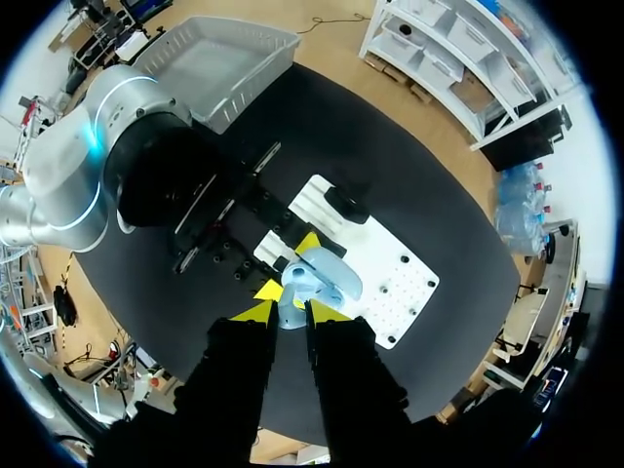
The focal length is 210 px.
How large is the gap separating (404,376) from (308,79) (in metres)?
0.629

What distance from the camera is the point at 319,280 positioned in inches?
5.21

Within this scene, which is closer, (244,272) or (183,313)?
(244,272)

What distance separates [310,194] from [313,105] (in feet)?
0.551

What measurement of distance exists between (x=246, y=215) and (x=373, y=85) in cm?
142.1

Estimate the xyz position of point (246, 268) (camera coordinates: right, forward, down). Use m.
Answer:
(-0.038, 0.142, 0.029)

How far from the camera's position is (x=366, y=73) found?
44.63 inches

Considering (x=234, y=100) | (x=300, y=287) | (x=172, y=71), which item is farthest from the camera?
(x=172, y=71)

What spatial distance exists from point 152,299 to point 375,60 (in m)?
1.826

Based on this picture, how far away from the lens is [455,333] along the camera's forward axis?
0.311m

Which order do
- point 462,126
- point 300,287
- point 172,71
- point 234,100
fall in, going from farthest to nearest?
point 462,126 → point 172,71 → point 234,100 → point 300,287

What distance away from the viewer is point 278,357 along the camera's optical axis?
297 millimetres

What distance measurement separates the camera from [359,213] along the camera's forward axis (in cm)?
27.7

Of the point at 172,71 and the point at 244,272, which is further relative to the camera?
the point at 172,71

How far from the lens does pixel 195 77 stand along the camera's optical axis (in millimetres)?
318

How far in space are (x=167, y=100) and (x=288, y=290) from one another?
186mm

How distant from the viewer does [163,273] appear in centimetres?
29.4

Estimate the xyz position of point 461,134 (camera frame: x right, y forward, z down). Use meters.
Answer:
(1.294, 1.134, -0.746)

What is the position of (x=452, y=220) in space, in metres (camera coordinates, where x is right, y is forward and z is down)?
(0.298, 0.320, -0.013)

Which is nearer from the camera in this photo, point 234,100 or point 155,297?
point 234,100

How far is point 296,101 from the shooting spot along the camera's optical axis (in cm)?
31.9

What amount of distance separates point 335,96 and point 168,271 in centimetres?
43.3

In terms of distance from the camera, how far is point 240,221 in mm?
304
